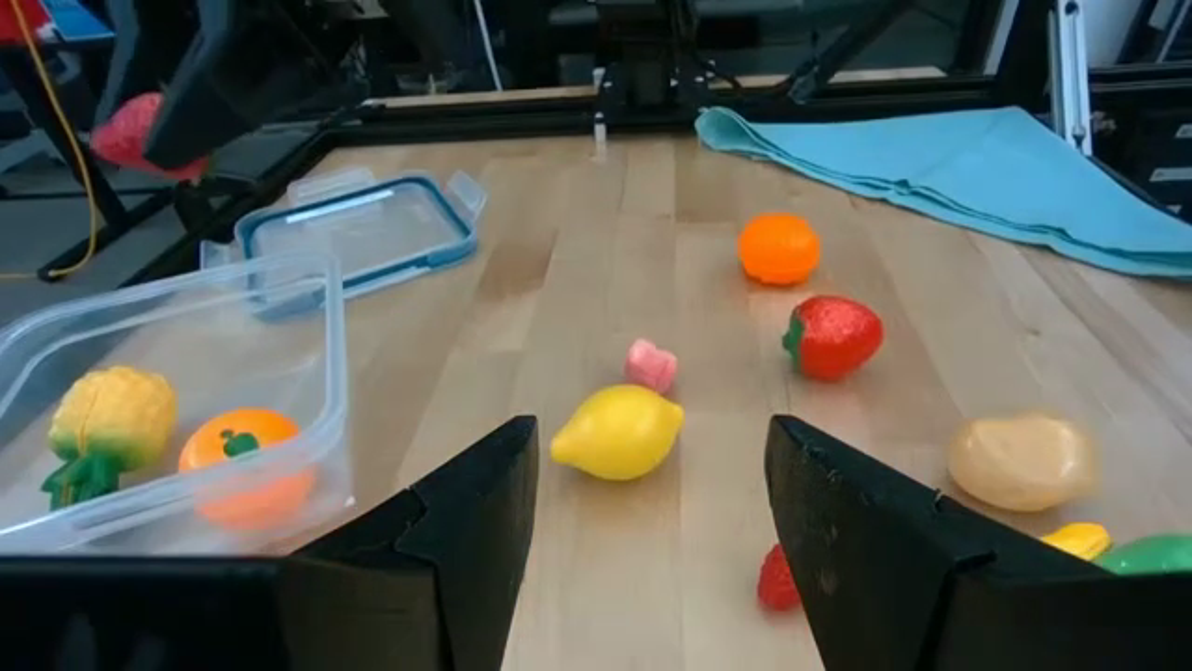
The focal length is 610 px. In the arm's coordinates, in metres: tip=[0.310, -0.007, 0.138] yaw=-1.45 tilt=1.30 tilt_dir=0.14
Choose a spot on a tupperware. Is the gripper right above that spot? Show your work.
Tupperware: at (168, 403)
Where the gripper would land: below the picture
Gap right in the picture ≈ -0.248 m
Gap up in the picture ≈ 0.160 m
Picture right, in the arm's axes = (cos(yaw), sin(yaw)) = (cos(-1.45), sin(-1.45)) = (0.121, -0.993)
Picture up, in the arm's axes = (-sin(yaw), cos(yaw)) = (0.993, 0.121)
Move = gap right × picture right + gap up × picture up = -0.248 × (0.121, -0.993) + 0.160 × (0.993, 0.121) = (0.129, 0.266) m
Target = tip + move = (0.310, -0.007) + (0.129, 0.266) = (0.439, 0.259) m
Distance to move = √(0.129² + 0.266²) = 0.296 m
Lined up (within 0.02 m)? 0.296 ≥ 0.02, so no
